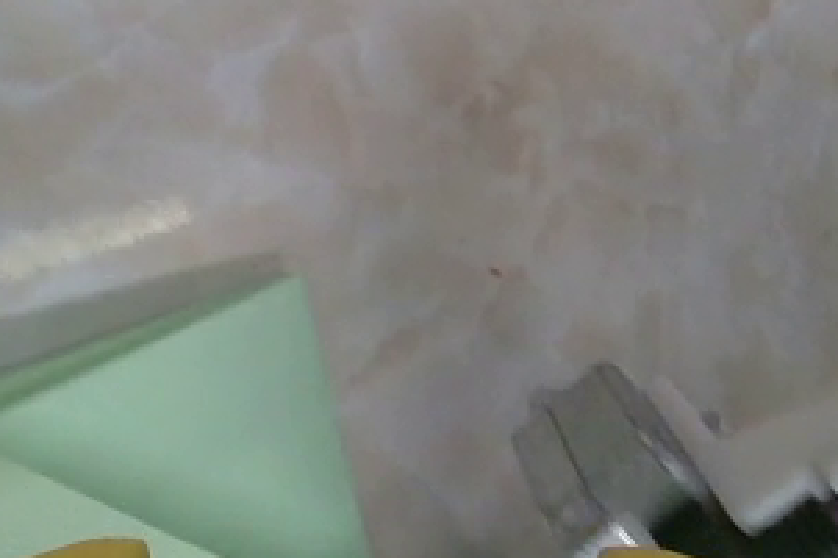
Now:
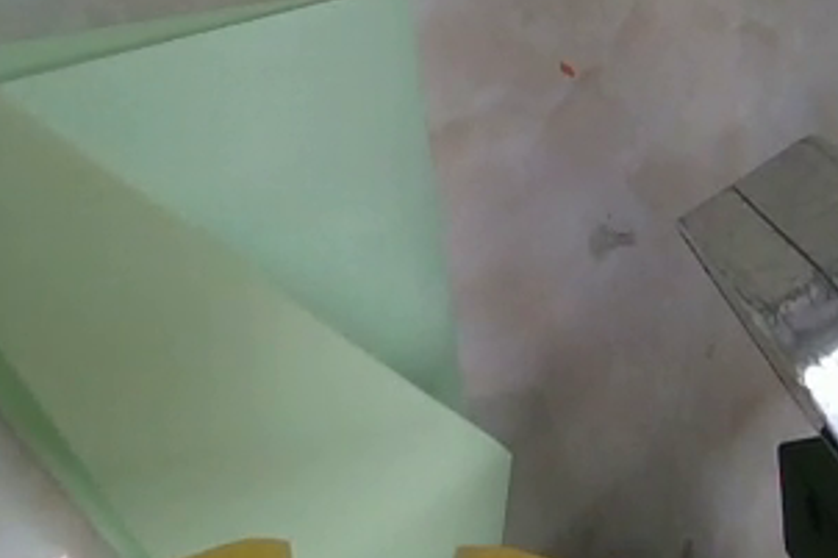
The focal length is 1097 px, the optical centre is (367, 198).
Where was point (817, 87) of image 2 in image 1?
[727, 246]
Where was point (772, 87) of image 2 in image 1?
[684, 253]
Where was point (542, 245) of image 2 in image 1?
[488, 411]
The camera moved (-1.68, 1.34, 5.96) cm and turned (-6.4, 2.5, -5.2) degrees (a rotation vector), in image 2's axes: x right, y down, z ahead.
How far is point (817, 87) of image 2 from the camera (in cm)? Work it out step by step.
Same point in image 1: (727, 246)
Lens distortion: small
Corrected for the turn = (727, 246) rotated by (6.4, -2.5, 5.2) degrees = (674, 154)
Parallax in x = 674 - 817 = -143 px
Pixels from centre = 674 - 367 = 307 px
Depth = (focal length × move right - pixels from centre × move ahead) / parallax = (1097 × (-1.68) - 307 × 5.96) / (-143) = (-1842.96 - 1829.72) / (-143) = -3672.68 / (-143) = 25.7 cm
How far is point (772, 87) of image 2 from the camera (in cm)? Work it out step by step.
Same point in image 1: (684, 253)
Lens distortion: small
Corrected for the turn = (684, 253) rotated by (6.4, -2.5, 5.2) degrees = (632, 157)
Parallax in x = 632 - 772 = -140 px
Pixels from centre = 632 - 367 = 265 px
Depth = (focal length × move right - pixels from centre × move ahead) / parallax = (1097 × (-1.68) - 265 × 5.96) / (-140) = (-1842.96 - 1579.4) / (-140) = -3422.36 / (-140) = 24.4 cm
